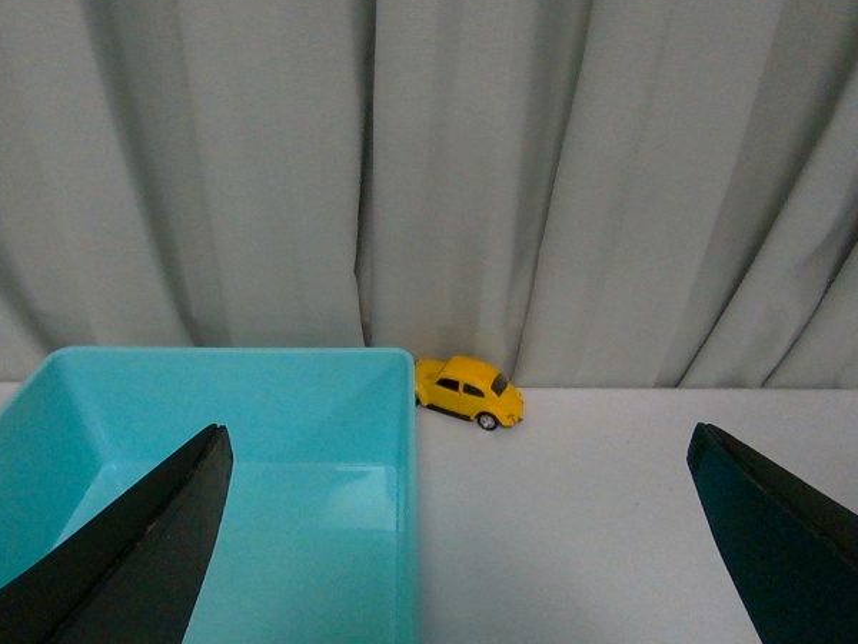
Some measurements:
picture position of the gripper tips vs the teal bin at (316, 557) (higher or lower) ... higher
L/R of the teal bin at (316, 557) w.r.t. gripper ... left
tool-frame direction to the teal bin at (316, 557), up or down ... down
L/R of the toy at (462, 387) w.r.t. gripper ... right
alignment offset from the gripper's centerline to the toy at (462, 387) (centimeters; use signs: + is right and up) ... 4, -21
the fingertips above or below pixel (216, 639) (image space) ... above
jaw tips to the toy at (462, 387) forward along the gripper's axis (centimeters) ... 29
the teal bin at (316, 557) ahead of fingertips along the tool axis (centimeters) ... 16
